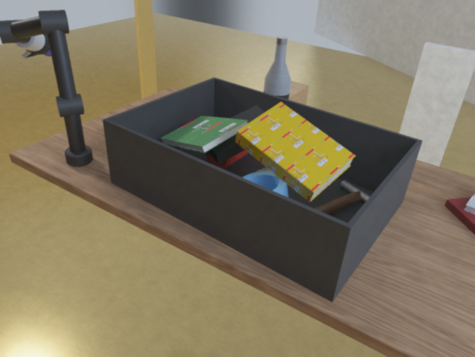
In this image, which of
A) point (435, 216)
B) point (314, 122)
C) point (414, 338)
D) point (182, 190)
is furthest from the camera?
point (314, 122)

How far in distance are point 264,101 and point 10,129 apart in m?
2.624

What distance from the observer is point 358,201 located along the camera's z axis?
996 millimetres

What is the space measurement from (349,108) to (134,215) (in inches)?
124.08

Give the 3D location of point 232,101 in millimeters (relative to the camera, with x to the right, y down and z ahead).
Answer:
(-14, -222, 1204)

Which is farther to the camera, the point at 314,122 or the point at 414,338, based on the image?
the point at 314,122

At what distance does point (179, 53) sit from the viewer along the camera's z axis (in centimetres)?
493.3

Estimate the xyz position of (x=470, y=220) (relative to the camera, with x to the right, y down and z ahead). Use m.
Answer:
(0.524, 0.094, 0.940)

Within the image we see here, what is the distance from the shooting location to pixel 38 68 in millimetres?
4251

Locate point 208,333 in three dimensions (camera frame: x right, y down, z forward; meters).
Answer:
(-0.118, 0.624, 1.681)

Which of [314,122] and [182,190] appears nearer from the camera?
[182,190]

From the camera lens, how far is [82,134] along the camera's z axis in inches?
42.04

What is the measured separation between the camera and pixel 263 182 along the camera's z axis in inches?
35.25

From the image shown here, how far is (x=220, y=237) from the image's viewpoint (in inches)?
33.90

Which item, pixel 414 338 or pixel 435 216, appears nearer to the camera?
pixel 414 338

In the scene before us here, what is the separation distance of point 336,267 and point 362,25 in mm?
5120

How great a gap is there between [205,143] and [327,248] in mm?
362

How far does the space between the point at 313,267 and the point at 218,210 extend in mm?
216

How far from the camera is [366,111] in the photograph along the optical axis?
12.200ft

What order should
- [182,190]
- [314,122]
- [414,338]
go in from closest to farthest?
[414,338] → [182,190] → [314,122]

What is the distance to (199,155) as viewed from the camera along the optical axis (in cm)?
116.2

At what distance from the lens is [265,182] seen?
2.935 feet

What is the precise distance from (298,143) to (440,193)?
0.454 metres
